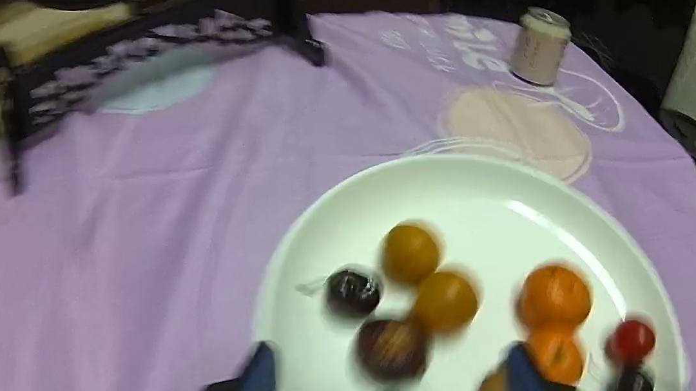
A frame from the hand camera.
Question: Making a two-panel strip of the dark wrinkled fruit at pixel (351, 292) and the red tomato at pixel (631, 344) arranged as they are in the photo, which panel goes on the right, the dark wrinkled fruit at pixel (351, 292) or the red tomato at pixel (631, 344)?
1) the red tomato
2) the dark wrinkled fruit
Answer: 1)

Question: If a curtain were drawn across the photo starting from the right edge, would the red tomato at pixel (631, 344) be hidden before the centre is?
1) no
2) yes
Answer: 2)

